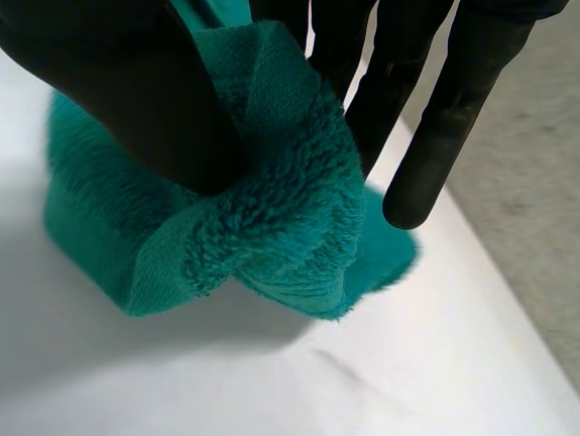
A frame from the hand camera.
Q1. Compute the depth of the spot at pixel (529,65) in camera coordinates. I need it in cm. Roughly is fine. Write numbers in words.
A1. Fifty-nine centimetres.

Q2. Judging from the image, how far is the spot at pixel (510,103) from the spot at pixel (529,65)? I need it in cm. Roughly is fine. Write numbers in words.
A2. Six centimetres.

Q3. Along the viewing direction, how far away is the spot at pixel (500,253)? I need it in cm. Roughly is fine. Write numbers in words.
A3. Sixty-three centimetres.

Q4. Is the camera more than 200 centimetres away from the spot at pixel (410,127)?
A4. Nope.

